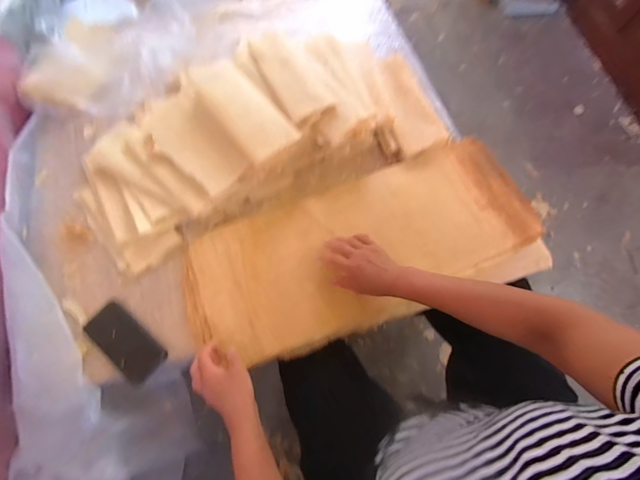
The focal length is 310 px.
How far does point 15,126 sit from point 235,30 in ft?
2.04

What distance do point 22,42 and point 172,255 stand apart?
727mm

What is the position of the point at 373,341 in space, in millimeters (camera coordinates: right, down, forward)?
(179, 341, 1048)

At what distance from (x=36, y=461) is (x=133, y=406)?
0.503ft

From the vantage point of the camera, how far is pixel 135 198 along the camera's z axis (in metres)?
0.67

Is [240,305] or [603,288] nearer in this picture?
[240,305]

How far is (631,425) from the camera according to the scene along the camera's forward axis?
236 mm

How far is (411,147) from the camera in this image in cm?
71.5

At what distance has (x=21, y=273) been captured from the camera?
604 millimetres

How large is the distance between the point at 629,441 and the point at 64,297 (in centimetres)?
82.1

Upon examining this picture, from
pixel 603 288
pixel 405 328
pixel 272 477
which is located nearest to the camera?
pixel 272 477

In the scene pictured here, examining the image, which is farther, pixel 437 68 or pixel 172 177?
pixel 437 68

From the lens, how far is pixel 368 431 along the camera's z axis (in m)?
0.57

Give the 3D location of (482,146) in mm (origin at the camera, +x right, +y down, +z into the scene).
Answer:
(370, -212, 708)

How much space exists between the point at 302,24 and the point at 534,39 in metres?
1.39

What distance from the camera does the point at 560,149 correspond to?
129.6cm

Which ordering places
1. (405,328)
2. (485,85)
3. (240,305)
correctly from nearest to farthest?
(240,305) → (405,328) → (485,85)

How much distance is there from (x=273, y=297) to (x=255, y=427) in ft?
0.74

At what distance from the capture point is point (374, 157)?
2.419 ft

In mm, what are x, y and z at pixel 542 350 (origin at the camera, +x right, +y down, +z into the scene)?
(282, 140, 394)

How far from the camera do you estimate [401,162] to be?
0.72m

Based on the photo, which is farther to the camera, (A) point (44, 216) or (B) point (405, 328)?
(B) point (405, 328)

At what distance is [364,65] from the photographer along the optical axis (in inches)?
29.54
